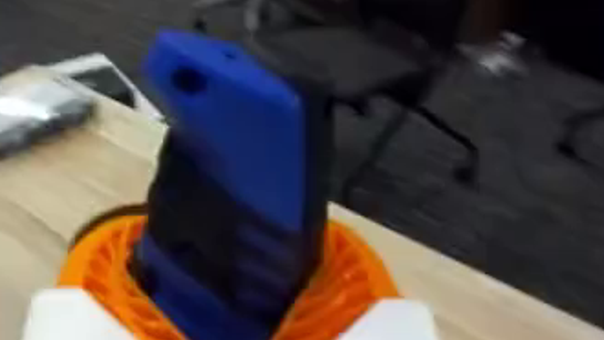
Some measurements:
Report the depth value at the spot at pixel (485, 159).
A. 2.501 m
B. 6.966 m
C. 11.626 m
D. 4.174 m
A
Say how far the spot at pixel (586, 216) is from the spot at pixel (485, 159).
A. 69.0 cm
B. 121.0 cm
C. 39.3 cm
C
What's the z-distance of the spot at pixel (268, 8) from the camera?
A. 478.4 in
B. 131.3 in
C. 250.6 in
B
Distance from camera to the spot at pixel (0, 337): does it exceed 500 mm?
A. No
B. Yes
B
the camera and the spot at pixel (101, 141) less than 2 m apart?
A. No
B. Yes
B
